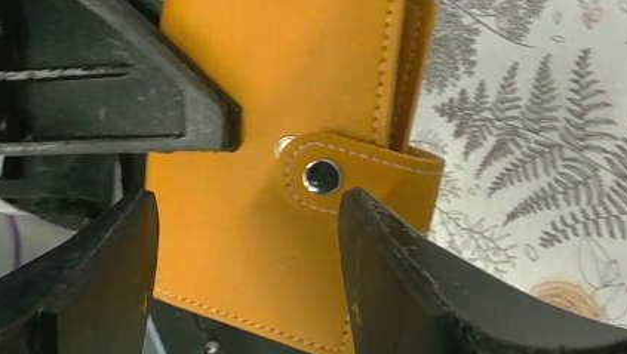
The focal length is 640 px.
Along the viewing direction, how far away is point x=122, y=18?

6.9 inches.

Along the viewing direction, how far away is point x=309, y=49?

6.5 inches.

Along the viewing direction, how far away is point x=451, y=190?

14.9 inches.

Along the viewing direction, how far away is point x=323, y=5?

6.4 inches.

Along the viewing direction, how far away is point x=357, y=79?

6.3 inches.

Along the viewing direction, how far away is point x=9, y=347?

2.4 inches.

